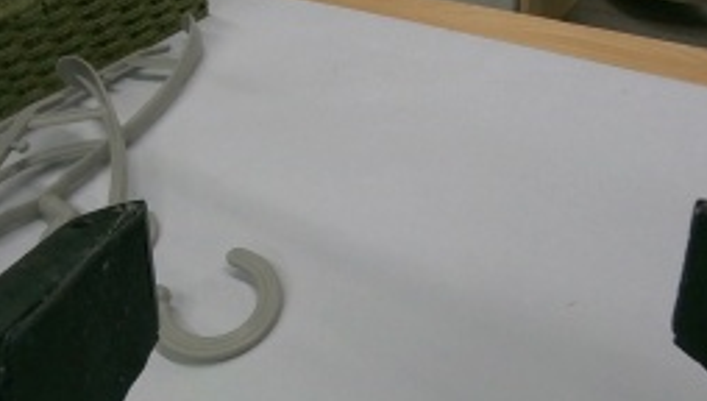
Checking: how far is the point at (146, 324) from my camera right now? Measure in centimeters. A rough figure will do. ~9 cm
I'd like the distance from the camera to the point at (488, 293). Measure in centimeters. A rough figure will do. ~28 cm
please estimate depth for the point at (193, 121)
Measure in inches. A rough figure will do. ~17 in
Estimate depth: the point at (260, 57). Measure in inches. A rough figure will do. ~19 in
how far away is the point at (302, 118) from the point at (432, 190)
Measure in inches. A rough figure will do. ~5 in
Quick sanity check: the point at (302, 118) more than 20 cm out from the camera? Yes
